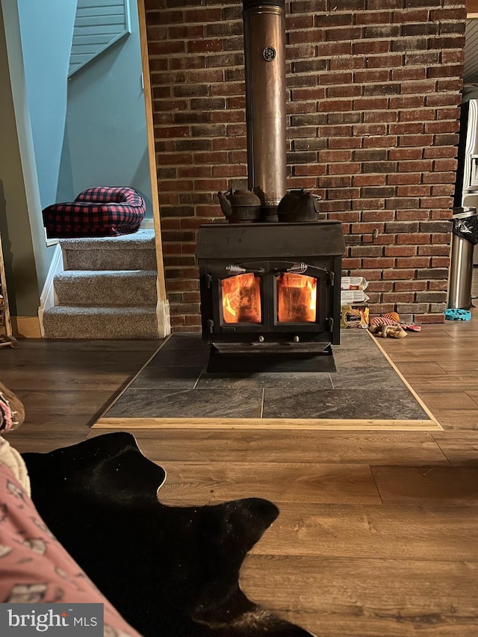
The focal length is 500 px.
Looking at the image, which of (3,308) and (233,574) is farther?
(3,308)

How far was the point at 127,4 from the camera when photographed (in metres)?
4.49

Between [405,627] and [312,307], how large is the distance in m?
1.45

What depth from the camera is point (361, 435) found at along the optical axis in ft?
5.96

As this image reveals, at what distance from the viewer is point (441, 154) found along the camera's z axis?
2.99 metres

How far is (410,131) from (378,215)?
20.3 inches

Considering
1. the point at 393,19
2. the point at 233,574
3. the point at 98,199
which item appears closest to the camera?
the point at 233,574

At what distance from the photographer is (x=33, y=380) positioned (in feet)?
8.13

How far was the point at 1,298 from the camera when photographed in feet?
9.95

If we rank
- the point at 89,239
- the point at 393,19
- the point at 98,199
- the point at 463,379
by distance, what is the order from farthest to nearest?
1. the point at 98,199
2. the point at 89,239
3. the point at 393,19
4. the point at 463,379

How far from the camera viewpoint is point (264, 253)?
222cm

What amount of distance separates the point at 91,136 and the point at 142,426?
11.6ft

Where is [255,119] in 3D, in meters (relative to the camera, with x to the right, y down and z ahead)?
(0.08, -0.98, 2.44)

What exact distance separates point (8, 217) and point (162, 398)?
1753 mm

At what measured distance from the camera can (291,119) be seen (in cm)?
297

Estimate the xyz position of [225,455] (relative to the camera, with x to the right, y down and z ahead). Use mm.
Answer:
(-45, 473, 1714)

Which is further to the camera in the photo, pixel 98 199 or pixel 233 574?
pixel 98 199

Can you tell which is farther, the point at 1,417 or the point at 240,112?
the point at 240,112

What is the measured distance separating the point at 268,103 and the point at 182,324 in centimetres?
147

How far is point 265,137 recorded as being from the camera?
8.02ft

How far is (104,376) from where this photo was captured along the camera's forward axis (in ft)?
8.30

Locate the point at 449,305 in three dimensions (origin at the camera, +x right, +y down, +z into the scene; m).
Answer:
(1.47, -0.09, 3.45)

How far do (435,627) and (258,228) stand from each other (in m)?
1.65
